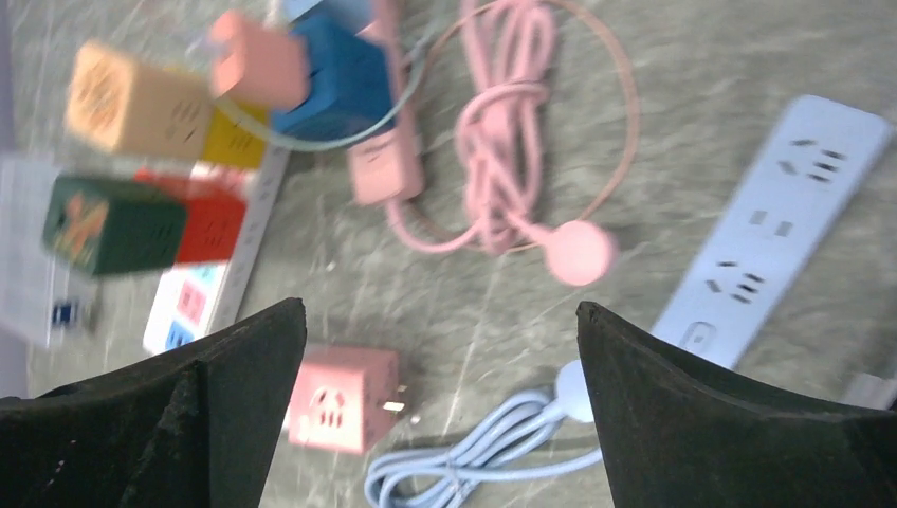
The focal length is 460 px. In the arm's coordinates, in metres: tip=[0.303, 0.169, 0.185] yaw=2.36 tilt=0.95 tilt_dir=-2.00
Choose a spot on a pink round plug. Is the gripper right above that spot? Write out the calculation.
Pink round plug: pixel (580, 253)
Where the gripper would land: (565, 279)
Gap right in the picture ≈ 0.020 m
Gap up in the picture ≈ 0.017 m
Picture right, in the arm's axes = (cos(yaw), sin(yaw)) = (cos(2.36), sin(2.36)) = (-0.710, 0.704)
Picture up, in the arm's axes = (-sin(yaw), cos(yaw)) = (-0.704, -0.710)
Move = gap right × picture right + gap up × picture up = 0.020 × (-0.710, 0.704) + 0.017 × (-0.704, -0.710) = (-0.026, 0.002) m
Target = tip + move = (0.303, 0.169) + (-0.026, 0.002) = (0.277, 0.171) m
Distance to move = √((-0.026)² + 0.002²) = 0.026 m
Lined up (within 0.02 m)? 0.026 ≥ 0.02, so no
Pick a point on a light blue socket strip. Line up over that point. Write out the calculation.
Light blue socket strip: pixel (783, 222)
Where the gripper would land: (565, 279)
Gap right in the picture ≈ 0.118 m
Gap up in the picture ≈ 0.033 m
Picture right, in the arm's axes = (cos(yaw), sin(yaw)) = (cos(2.36), sin(2.36)) = (-0.710, 0.704)
Picture up, in the arm's axes = (-sin(yaw), cos(yaw)) = (-0.704, -0.710)
Move = gap right × picture right + gap up × picture up = 0.118 × (-0.710, 0.704) + 0.033 × (-0.704, -0.710) = (-0.107, 0.060) m
Target = tip + move = (0.303, 0.169) + (-0.107, 0.060) = (0.196, 0.229) m
Distance to move = √((-0.107)² + 0.060²) = 0.123 m
Already lined up (within 0.02 m)? 0.123 ≥ 0.02, so no
